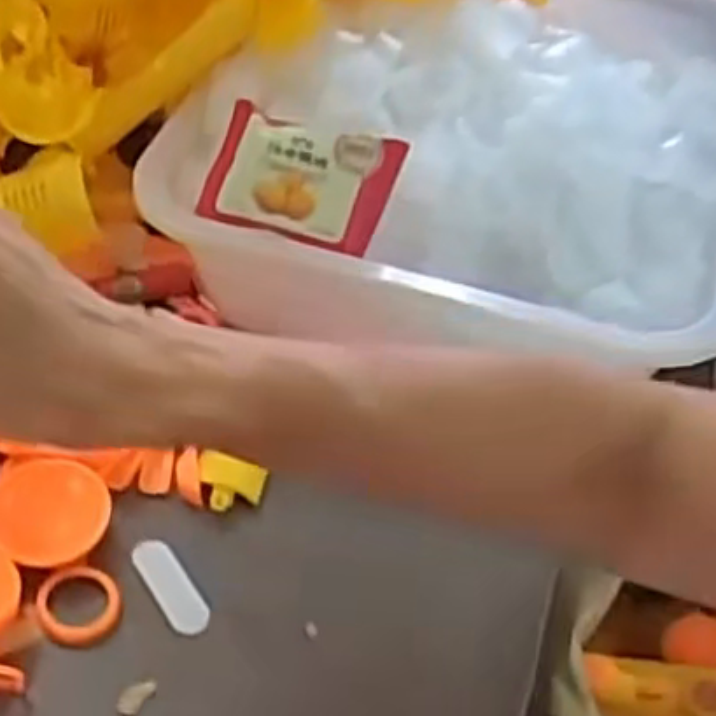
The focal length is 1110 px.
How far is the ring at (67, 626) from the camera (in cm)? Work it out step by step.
Edges: (33, 606), (123, 606)
Real span ≈ 3.8 cm
Span in the image = 123 - 33 = 90 px
Distance = focal length * real span / span in the image = 1110 * 3.8 / 90 = 46.9 cm
